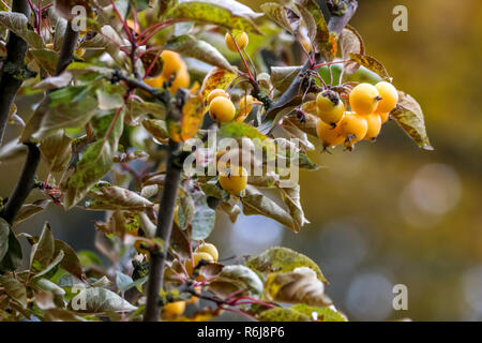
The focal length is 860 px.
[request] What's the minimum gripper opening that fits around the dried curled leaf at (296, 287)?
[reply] 2.1cm
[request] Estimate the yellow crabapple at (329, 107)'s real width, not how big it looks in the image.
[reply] 1.9cm
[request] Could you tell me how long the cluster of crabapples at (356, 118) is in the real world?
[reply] 6.7cm
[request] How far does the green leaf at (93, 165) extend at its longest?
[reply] 6.9cm
